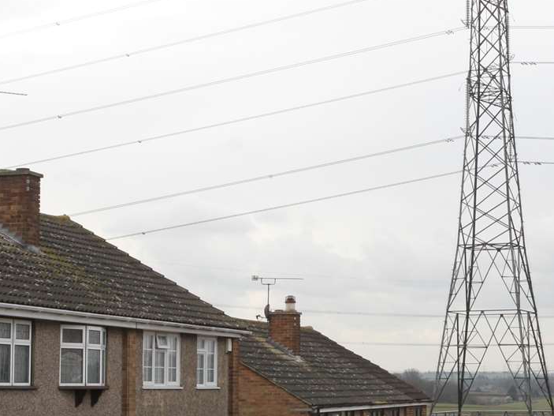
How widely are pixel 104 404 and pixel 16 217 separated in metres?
4.56

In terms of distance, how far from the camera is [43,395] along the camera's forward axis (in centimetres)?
2261

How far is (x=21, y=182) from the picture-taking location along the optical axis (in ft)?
87.1

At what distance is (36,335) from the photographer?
22.7 m

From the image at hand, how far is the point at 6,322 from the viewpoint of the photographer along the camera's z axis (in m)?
21.9

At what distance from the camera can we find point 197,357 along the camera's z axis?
28833mm

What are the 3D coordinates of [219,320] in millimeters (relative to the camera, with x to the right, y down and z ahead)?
(-1343, 2658, 30242)

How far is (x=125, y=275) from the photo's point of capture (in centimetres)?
2885

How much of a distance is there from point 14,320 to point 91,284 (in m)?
4.10

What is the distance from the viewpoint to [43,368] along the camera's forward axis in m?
22.8

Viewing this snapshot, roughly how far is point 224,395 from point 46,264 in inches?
253

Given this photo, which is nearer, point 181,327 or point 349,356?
point 181,327

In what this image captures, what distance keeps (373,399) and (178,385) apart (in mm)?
15167

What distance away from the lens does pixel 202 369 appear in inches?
1150

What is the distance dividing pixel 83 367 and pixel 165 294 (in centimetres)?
581

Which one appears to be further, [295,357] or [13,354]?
[295,357]

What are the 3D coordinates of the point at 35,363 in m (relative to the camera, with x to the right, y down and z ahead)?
(-4.14, 2.69, 22.50)

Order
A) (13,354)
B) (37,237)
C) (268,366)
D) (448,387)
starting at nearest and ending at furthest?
1. (13,354)
2. (37,237)
3. (268,366)
4. (448,387)

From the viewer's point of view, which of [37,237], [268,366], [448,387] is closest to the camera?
[37,237]

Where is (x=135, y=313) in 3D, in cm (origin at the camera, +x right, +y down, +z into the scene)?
(-281, 211, 2579)

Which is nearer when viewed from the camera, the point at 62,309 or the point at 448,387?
the point at 62,309

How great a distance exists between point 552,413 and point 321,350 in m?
8.79

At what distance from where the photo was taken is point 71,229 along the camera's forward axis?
2979 cm
